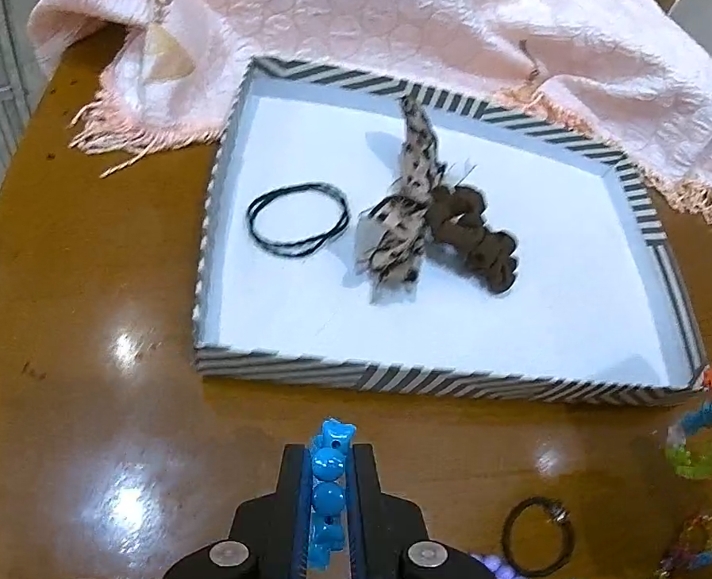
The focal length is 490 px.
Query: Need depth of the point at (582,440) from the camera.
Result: 0.264 meters
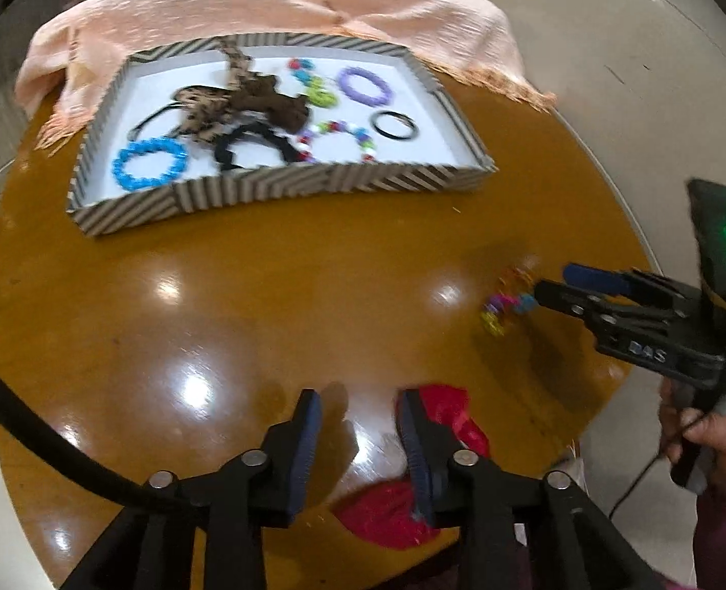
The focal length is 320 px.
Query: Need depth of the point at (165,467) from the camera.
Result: 0.134 meters
